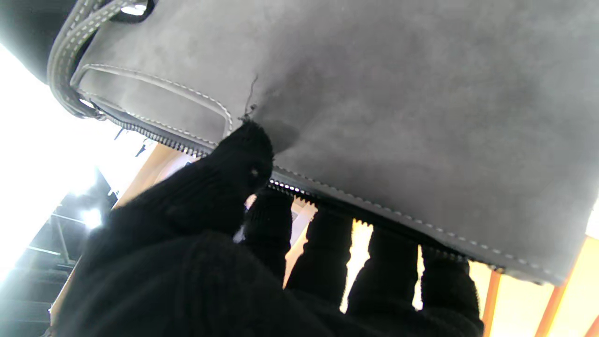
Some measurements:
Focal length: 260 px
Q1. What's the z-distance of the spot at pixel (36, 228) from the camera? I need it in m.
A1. 0.990 metres

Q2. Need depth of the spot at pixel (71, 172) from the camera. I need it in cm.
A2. 98.9 centimetres

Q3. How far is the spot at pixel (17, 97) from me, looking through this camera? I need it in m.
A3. 0.770 metres

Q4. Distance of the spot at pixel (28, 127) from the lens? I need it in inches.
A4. 32.4 inches

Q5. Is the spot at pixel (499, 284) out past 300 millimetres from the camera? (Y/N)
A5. Y

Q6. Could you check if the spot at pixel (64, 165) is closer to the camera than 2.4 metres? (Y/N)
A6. Y

